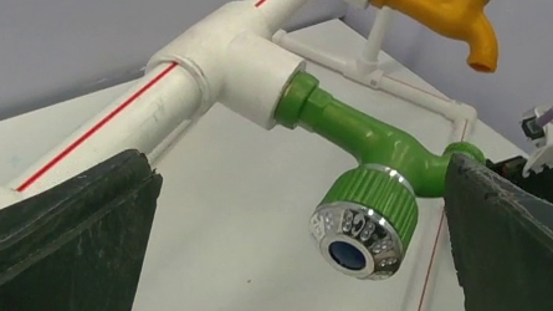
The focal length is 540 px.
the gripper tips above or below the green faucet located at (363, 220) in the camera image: above
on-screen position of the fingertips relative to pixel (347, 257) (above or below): above
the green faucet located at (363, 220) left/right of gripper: right
